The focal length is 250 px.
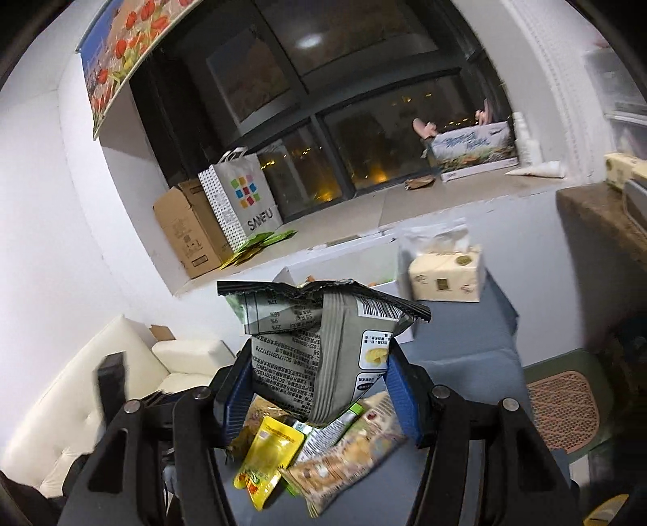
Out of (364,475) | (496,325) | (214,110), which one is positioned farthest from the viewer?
(214,110)

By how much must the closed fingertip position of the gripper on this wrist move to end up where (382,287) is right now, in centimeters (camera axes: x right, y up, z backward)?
(8.9, 2.5, -21.7)

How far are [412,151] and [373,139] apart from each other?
0.575 feet

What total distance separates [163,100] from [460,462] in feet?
5.641

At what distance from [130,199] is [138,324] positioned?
80.1 cm

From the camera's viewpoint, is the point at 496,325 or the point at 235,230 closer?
the point at 496,325

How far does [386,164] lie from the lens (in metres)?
0.958

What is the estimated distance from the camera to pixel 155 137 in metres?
0.959

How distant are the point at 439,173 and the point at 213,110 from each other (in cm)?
131.4

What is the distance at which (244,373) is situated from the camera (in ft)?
0.304

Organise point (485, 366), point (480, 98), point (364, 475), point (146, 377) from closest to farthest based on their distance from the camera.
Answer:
point (364, 475) < point (485, 366) < point (480, 98) < point (146, 377)

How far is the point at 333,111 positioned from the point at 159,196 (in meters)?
0.879

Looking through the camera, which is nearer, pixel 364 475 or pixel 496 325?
pixel 364 475

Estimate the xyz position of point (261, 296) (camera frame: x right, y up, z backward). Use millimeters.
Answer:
(-25, -7, -110)

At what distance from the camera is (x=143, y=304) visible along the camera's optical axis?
3.676 ft

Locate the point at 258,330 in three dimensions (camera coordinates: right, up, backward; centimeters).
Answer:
(-2.6, -2.2, -10.5)

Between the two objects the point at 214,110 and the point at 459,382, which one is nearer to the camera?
the point at 459,382

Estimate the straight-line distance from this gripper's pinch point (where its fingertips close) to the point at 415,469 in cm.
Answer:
21.2

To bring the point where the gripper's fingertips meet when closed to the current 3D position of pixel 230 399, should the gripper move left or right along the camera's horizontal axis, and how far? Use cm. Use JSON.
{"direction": "left", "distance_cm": 3.2}

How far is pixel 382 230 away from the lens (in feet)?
1.817

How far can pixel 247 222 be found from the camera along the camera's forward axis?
100.2 centimetres

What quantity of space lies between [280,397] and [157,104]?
1649 millimetres

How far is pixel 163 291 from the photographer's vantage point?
0.967 meters

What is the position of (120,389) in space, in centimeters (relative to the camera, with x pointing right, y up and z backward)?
(-21.1, -11.6, -18.4)

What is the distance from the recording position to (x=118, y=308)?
1.134 meters

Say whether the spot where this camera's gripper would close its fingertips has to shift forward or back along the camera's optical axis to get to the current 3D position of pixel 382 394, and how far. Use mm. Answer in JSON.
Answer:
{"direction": "forward", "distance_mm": 125}

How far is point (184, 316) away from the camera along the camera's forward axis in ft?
3.290
